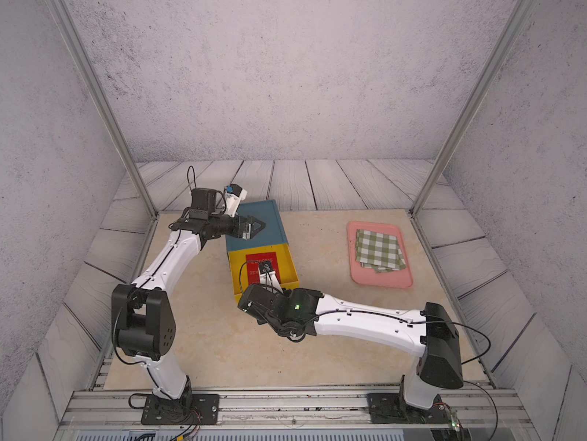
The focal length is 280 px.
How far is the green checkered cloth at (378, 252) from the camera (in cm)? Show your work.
True size ~ 18.3 cm
Edges: (354, 248), (402, 255)
Apparent size = sqrt((402 - 354)**2 + (255 - 248)**2) = 49 px
Distance = focal length * true size / apparent size = 280 * 18.3 / 49 = 104.6 cm
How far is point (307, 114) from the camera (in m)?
0.94
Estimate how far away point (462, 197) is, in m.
0.98
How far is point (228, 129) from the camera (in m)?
0.99
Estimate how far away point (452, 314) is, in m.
0.93
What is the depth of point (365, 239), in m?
1.12
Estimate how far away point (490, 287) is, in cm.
86.2
